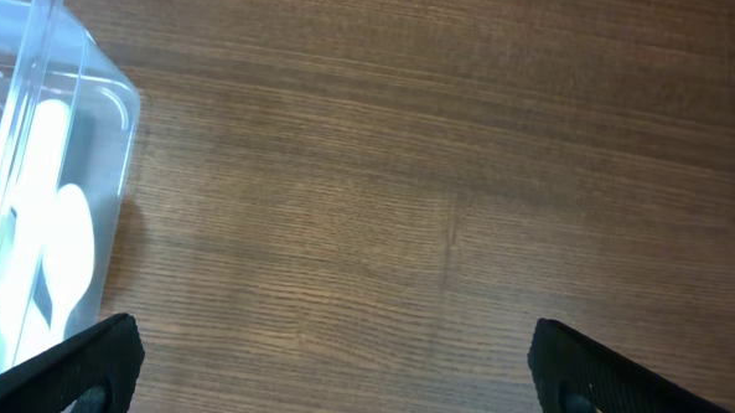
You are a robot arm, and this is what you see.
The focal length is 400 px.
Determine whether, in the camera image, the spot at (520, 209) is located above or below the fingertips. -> above
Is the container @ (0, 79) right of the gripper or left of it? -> left
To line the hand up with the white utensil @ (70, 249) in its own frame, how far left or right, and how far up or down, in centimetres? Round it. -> 13 cm left, 4 cm down
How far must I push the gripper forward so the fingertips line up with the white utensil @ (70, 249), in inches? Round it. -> 4 in
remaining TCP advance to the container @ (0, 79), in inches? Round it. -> 6 in
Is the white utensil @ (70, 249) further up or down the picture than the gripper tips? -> up
